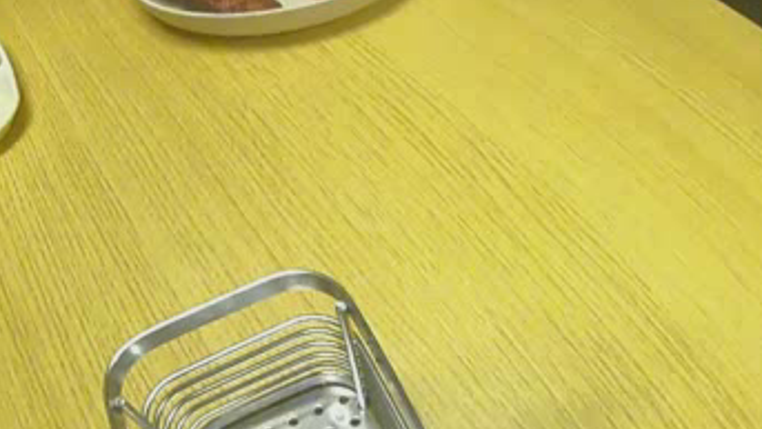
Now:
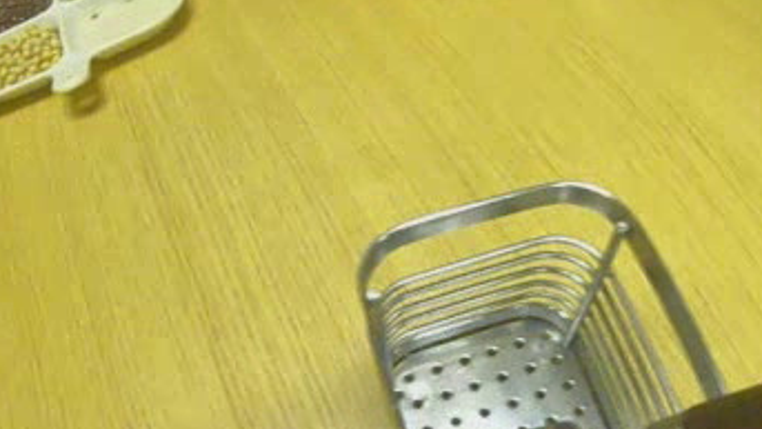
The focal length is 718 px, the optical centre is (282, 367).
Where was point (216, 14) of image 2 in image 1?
[50, 114]
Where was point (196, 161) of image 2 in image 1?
[32, 265]
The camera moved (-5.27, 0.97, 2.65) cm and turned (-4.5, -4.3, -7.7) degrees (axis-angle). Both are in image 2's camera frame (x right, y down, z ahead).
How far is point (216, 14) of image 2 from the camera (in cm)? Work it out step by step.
Same point in image 1: (50, 114)
Lens distortion: too large to triangulate
Estimated depth ≈ 39.2 cm
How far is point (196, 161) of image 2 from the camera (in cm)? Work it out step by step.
Same point in image 1: (32, 265)
Lens distortion: too large to triangulate
Estimated depth ≈ 33.9 cm
